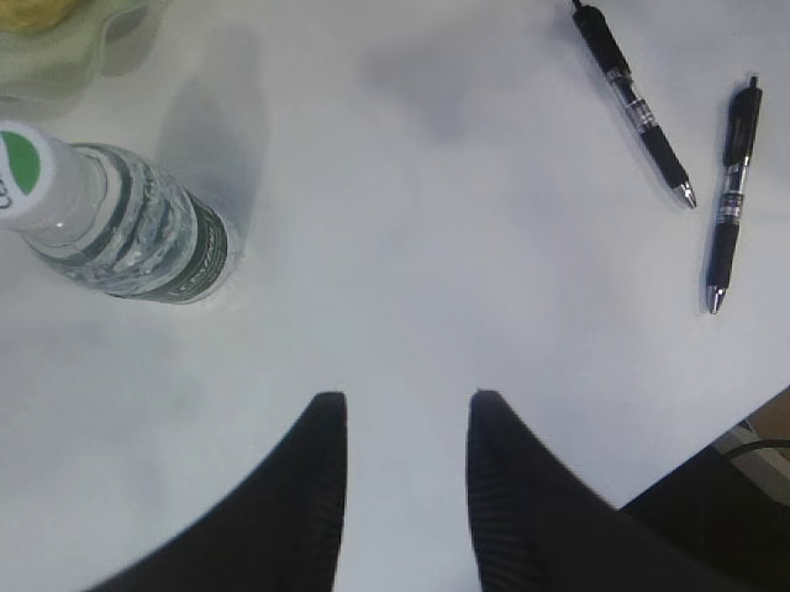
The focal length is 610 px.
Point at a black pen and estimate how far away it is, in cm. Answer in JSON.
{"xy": [744, 107], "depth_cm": 37.1}
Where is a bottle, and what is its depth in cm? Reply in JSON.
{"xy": [105, 216], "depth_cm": 22.6}
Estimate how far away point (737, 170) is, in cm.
36.8
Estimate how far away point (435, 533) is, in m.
0.352
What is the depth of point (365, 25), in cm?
38.1
